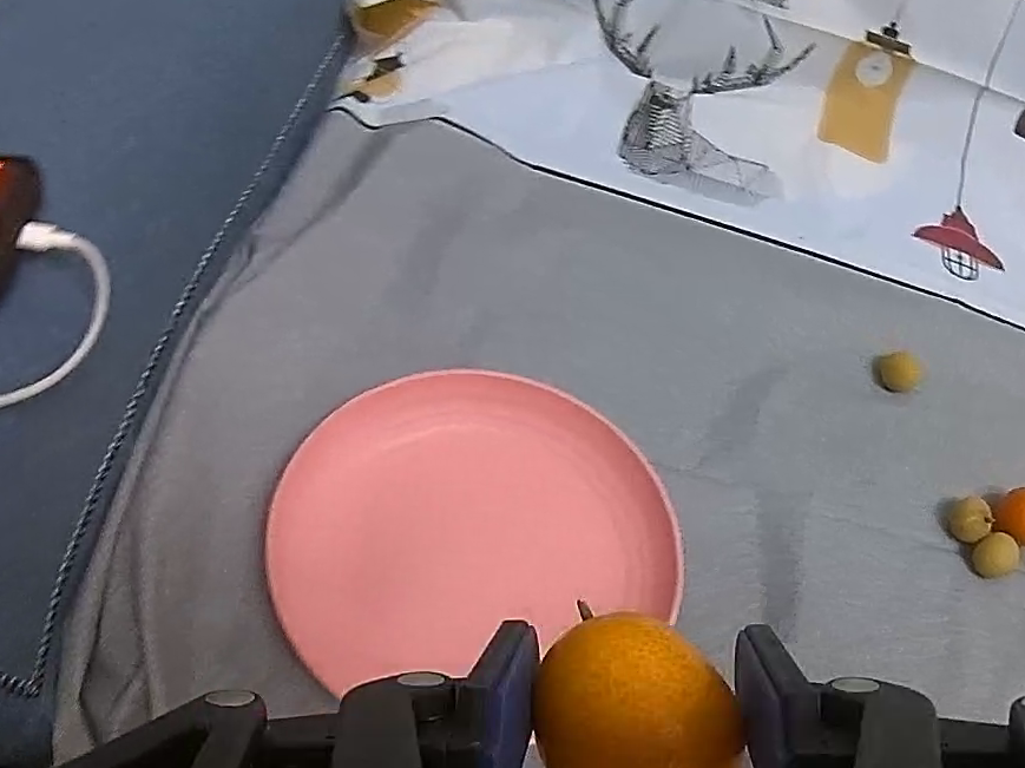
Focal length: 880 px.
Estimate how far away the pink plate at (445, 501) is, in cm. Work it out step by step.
Real span ≈ 20.0 cm
Opposite edges: (266, 568), (653, 469)
Span in the image = √((653 - 266)² + (568 - 469)²) = 399 px
Distance = focal length · real span / span in the image = 880 · 20.0 / 399 = 44.1 cm
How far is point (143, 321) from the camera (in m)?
0.383
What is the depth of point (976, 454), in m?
0.548
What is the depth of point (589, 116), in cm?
63.2
